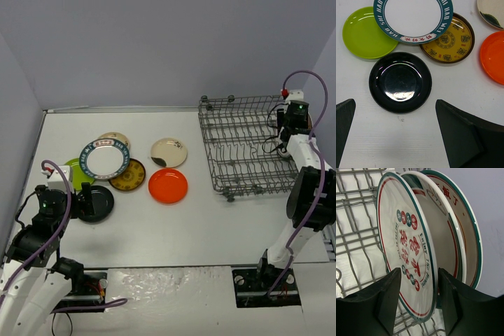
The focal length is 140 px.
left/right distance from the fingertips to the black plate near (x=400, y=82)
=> right 0.4 centimeters
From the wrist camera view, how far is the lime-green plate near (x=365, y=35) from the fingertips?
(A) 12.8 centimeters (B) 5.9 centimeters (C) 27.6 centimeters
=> (C)
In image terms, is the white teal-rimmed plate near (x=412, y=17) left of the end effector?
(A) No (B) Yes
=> (A)
